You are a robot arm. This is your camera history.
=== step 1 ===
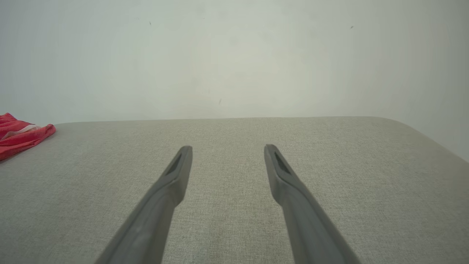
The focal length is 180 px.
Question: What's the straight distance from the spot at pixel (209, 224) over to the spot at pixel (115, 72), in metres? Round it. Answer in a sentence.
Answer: The segment joining the spot at pixel (209, 224) and the spot at pixel (115, 72) has a length of 0.66 meters.

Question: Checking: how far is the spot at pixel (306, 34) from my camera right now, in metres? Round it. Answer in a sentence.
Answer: The spot at pixel (306, 34) has a depth from the camera of 0.50 meters.

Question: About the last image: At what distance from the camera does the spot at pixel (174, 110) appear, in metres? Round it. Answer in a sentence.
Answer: The distance between the lens and the spot at pixel (174, 110) is 0.66 meters.

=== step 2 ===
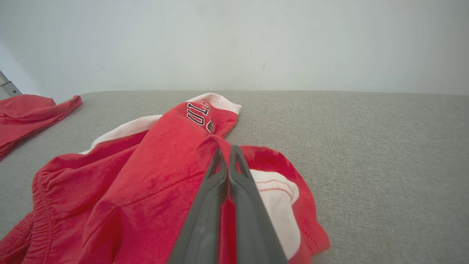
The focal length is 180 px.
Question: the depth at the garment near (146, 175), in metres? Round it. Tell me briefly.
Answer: The depth of the garment near (146, 175) is 0.14 meters.

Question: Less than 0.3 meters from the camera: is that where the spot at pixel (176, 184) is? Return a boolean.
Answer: True

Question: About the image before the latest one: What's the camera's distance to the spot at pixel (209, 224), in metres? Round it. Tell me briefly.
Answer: The depth of the spot at pixel (209, 224) is 0.20 meters.

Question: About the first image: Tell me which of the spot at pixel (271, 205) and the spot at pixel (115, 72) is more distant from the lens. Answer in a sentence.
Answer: Between the spot at pixel (115, 72) and the spot at pixel (271, 205), the one that lies farther from the camera is the spot at pixel (115, 72).

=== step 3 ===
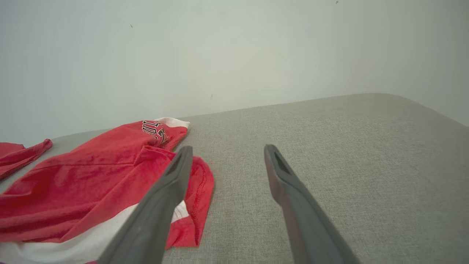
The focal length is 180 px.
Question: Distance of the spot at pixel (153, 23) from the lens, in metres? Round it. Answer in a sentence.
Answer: The spot at pixel (153, 23) appears at a camera distance of 0.52 meters.

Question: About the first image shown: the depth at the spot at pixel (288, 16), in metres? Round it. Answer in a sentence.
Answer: In camera coordinates, the spot at pixel (288, 16) has a depth of 0.49 meters.

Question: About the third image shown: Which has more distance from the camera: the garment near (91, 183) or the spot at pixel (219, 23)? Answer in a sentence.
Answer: When the spot at pixel (219, 23) and the garment near (91, 183) are compared by camera distance, the farther is the spot at pixel (219, 23).

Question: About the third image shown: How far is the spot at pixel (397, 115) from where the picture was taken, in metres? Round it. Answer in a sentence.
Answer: Seen from the camera, the spot at pixel (397, 115) lies at a depth of 0.31 meters.

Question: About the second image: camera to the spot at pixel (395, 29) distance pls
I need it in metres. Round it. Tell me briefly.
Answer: The depth of the spot at pixel (395, 29) is 0.36 meters.

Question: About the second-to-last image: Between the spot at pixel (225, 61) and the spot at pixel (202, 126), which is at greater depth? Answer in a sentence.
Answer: For the spot at pixel (225, 61) versus the spot at pixel (202, 126), the deeper object is the spot at pixel (225, 61).

